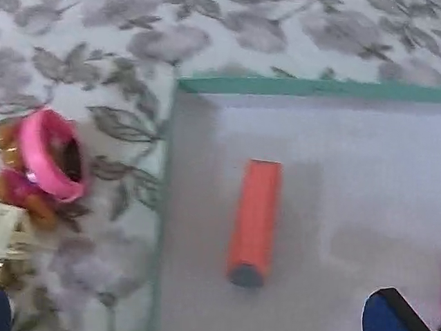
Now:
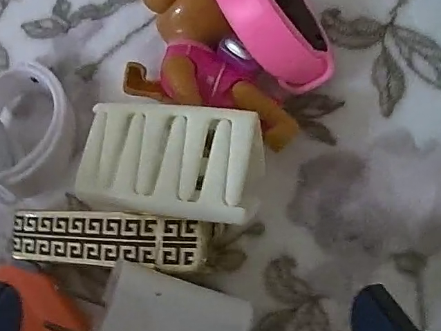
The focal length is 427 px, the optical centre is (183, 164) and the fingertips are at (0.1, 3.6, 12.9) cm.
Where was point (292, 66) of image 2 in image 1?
[54, 189]
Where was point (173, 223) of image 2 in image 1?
out of view
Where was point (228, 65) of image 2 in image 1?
[28, 184]
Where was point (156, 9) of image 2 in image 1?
[1, 147]
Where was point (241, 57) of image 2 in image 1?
[33, 182]
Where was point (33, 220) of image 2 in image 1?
out of view
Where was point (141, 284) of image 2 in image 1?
out of view
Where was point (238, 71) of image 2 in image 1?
[32, 188]
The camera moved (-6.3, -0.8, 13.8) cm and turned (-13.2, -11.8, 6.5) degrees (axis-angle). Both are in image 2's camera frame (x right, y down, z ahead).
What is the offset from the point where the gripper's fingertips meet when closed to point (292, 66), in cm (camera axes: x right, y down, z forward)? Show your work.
In image 1: (54, 189)
Lens distortion: too large to triangulate
Estimated depth ≈ 13.2 cm
Right of the camera ≈ 3.5 cm
Down from the camera ≈ -3.2 cm
Offset = (right, down, depth) - fingertips = (3.5, -3.2, 13.2) - (0.1, 3.6, 12.9) = (3.4, -6.8, 0.3) cm
Between the fingers? no
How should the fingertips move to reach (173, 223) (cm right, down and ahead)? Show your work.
In image 1: out of view, so can't triangulate
Estimated depth ≈ 13.6 cm
Right of the camera = (x - centre x) * depth / focal length = (173 - 183) * 13.6 / 427 = -0.3 cm
Down from the camera = (y - centre y) * depth / focal length = (223 - 164) * 13.6 / 427 = 1.9 cm
Offset = (right, down, depth) - fingertips = (-0.3, 1.9, 13.6) - (0.1, 3.6, 12.9) = (-0.4, -1.7, 0.7) cm
Between the fingers? maybe
